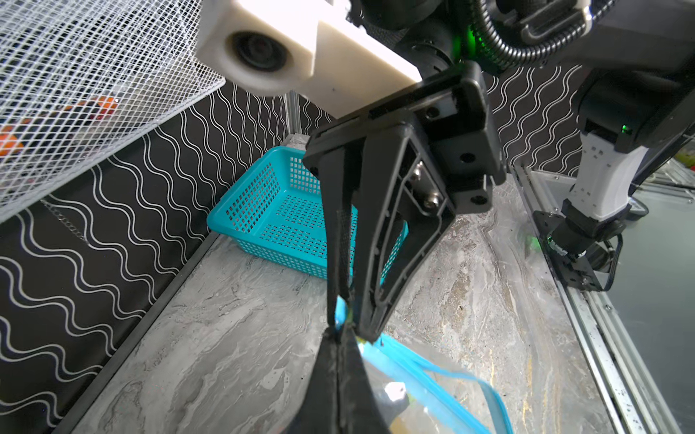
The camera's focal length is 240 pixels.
How far is the surface at <538, 234> from where the picture was taken, in millimeters?
579 mm

In this picture, how far from the camera is the surface at <307, 246>, in millimeters?
520 mm

I'd like the distance from the camera to the surface at <562, 93>. Report lengths in millimeters.
622 mm

For this image, is the camera closer to the surface at <100, 98> or not, when compared with the surface at <85, 351>? Return a boolean.
true

Depth-wise, which is further back, the surface at <71, 416> or the surface at <626, 32>?
the surface at <71, 416>

Could you work out the distance between the surface at <100, 98> and the surface at <71, 416>, in millimeters?
412 mm

Tell me the distance between the surface at <562, 93> and the surface at <626, 32>. Report lengths in millimeters.
566 mm

